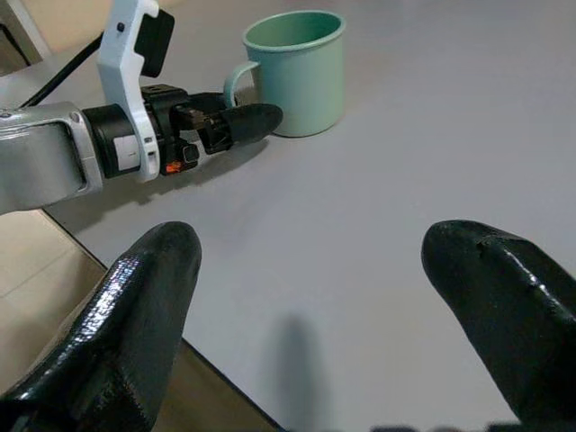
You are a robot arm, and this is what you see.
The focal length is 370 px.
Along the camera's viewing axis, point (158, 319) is 7.2 centimetres out.
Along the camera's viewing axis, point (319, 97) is 30.4 centimetres out.
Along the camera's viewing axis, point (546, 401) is 6.5 centimetres out.
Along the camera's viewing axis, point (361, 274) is 20.9 centimetres out.
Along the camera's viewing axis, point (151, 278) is 7.0 centimetres out.
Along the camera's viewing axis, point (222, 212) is 26.5 centimetres out.
